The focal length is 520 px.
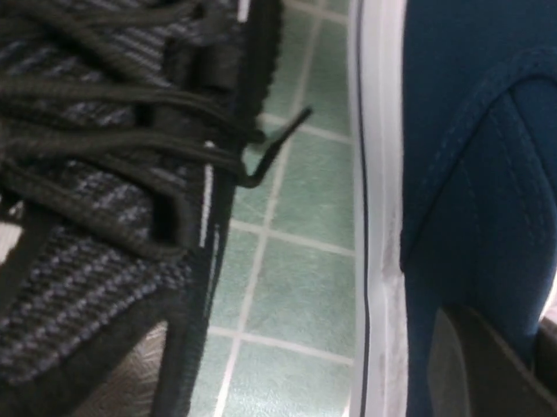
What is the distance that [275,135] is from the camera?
0.667 feet

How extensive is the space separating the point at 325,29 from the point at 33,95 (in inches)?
5.28

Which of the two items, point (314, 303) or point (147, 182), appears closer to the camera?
point (147, 182)

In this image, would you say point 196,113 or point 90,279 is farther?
point 196,113

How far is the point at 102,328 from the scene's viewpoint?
0.09 meters

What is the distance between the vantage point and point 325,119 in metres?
0.21

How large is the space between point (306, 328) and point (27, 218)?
0.14 metres

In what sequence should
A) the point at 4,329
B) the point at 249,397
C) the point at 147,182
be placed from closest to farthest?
1. the point at 4,329
2. the point at 147,182
3. the point at 249,397

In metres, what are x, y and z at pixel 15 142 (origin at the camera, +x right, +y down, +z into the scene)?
(-0.045, -0.011, 0.090)

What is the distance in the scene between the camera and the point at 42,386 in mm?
81

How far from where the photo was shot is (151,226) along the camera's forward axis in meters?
0.10

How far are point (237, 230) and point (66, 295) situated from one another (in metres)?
0.12

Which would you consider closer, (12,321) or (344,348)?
(12,321)

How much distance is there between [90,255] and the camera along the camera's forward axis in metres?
0.09

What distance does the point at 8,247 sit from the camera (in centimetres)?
8.5

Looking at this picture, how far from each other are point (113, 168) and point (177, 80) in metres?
0.03

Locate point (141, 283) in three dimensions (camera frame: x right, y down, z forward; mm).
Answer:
(-26, 14, 98)

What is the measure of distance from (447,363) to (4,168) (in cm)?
8.8

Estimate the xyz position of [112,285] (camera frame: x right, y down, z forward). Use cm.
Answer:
(-2.9, 1.4, 9.3)

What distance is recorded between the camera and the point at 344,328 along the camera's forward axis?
0.21m

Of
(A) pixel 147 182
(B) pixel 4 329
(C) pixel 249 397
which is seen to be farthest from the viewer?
(C) pixel 249 397

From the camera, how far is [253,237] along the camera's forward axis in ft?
0.67
